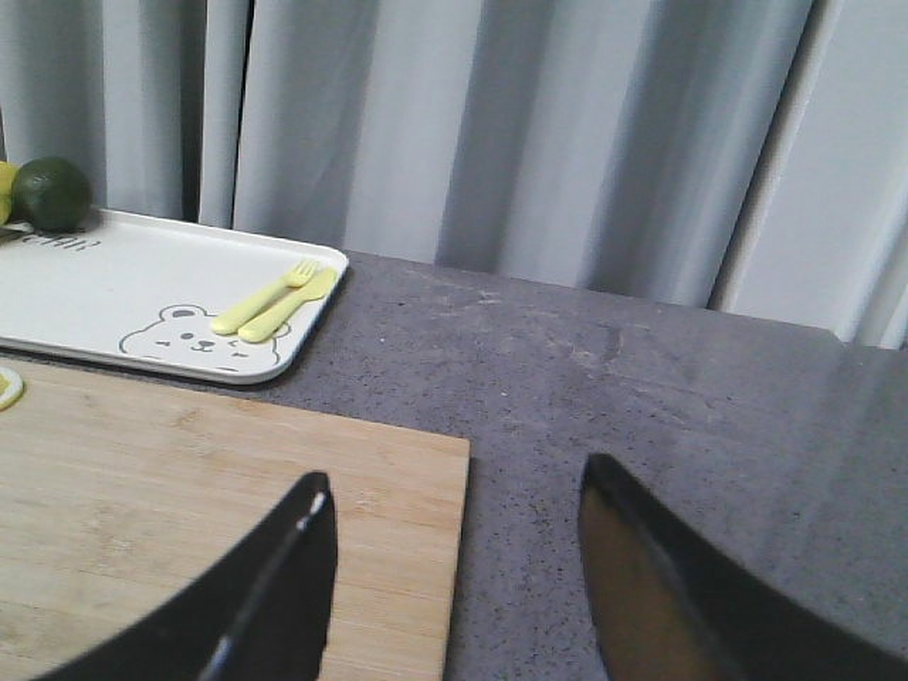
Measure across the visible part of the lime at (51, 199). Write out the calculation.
Actual size ≈ 6.9 cm
Endpoints: (51, 158), (51, 231)
Apparent size = 231 - 158 = 73 px
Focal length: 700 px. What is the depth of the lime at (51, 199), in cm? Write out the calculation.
Distance from the camera = focal length * actual size / apparent size = 700 * 6.9 / 73 = 66.2 cm
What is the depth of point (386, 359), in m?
0.56
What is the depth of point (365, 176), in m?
0.77
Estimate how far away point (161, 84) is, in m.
0.71
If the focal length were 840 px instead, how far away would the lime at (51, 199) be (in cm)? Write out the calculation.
Distance from the camera = focal length * actual size / apparent size = 840 * 6.9 / 73 = 79.4 cm
